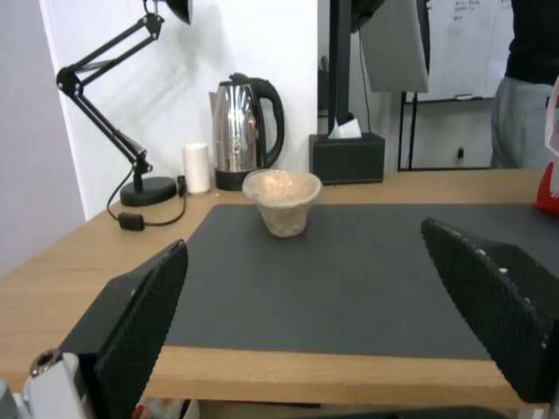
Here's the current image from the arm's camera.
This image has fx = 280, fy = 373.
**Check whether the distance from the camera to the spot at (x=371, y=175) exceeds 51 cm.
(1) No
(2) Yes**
2

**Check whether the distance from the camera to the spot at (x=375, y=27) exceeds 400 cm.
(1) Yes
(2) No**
2

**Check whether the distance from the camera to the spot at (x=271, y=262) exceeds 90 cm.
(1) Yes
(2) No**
2

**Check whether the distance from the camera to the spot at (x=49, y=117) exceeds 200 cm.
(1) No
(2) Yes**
1

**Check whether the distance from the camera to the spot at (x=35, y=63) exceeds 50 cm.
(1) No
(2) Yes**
2

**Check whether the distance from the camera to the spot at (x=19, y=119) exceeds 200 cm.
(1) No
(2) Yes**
1

